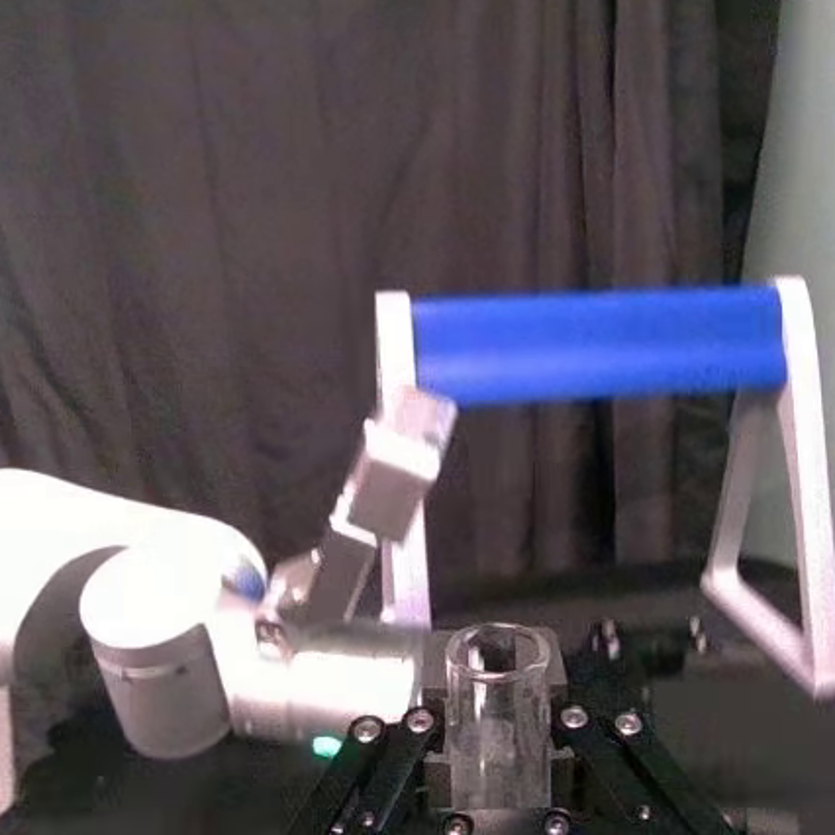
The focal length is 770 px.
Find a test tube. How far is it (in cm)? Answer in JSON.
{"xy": [496, 749], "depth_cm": 14.2}
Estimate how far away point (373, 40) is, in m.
1.108
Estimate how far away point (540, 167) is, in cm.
103.0
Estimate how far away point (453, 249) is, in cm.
113.3
